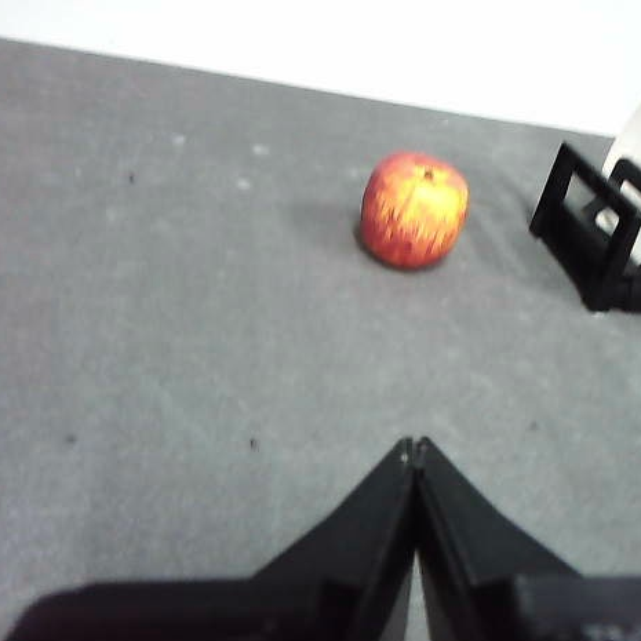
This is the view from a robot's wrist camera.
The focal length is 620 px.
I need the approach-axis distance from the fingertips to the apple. 28.1 cm
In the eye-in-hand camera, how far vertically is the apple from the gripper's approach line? up: 0.8 cm
